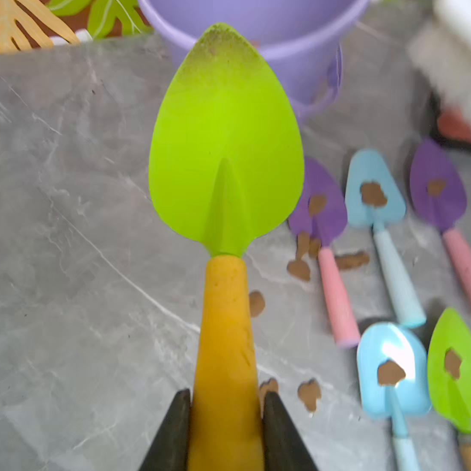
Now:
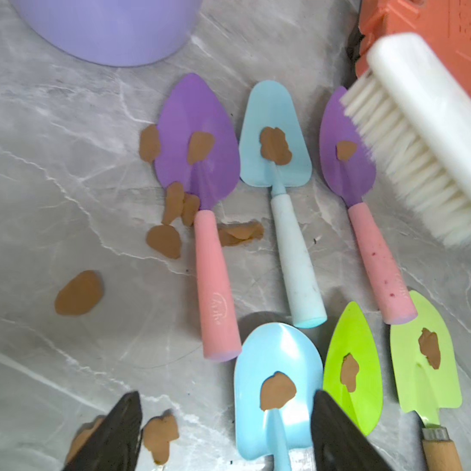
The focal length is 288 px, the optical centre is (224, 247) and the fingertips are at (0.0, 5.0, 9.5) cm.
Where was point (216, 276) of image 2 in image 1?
[337, 292]
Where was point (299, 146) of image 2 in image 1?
[393, 190]
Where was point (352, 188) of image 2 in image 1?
[444, 216]
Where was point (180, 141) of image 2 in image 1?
[302, 203]
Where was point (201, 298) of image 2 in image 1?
[328, 307]
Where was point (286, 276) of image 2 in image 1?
[390, 290]
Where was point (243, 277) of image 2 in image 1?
[357, 292]
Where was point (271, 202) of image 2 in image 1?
[374, 236]
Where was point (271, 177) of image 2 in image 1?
[372, 218]
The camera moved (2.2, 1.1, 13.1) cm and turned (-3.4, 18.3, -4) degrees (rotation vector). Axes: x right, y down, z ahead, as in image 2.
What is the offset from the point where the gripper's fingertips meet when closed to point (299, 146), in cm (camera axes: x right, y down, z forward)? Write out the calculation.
Match in image 1: (393, 190)
Lens distortion: small
Corrected for the turn = (393, 190) rotated by (3.4, -18.3, 4) degrees = (291, 188)
Disparity in y = 188 − 146 = 42 px
Pixels from centre = 188 − 247 = -59 px
Depth = (focal length × move down − pixels from centre × move ahead) ÷ disparity = (288 × 1.1 − (-59) × 13.1) ÷ 42 = (316.8 − (-772.9)) ÷ 42 = 1089.7 ÷ 42 = 25.9 cm
Right of the camera ≈ 6.8 cm
Down from the camera ≈ -8.6 cm
From the fingertips = (right, down, depth) − fingertips = (6.8, -8.6, 25.9) − (0.0, 5.0, 9.5) = (6.8, -13.6, 16.4) cm
If I closed now, would that point be between the fingertips? no
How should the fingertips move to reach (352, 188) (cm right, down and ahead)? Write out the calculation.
Match in image 1: (444, 216)
Lens distortion: small
Corrected for the turn = (444, 216) rotated by (3.4, -18.3, 4) degrees = (326, 215)
Disparity in y = 215 − 188 = 27 px
Pixels from centre = 215 − 247 = -32 px
Depth = (focal length × move down − pixels from centre × move ahead) ÷ disparity = (288 × 1.1 − (-32) × 13.1) ÷ 27 = (316.8 − (-419.2)) ÷ 27 = 736 ÷ 27 = 27.3 cm
Right of the camera ≈ 12.1 cm
Down from the camera ≈ -5.3 cm
From the fingertips = (right, down, depth) − fingertips = (12.1, -5.3, 27.3) − (0.0, 5.0, 9.5) = (12.1, -10.3, 17.8) cm
If I closed now, would that point be between the fingertips? no
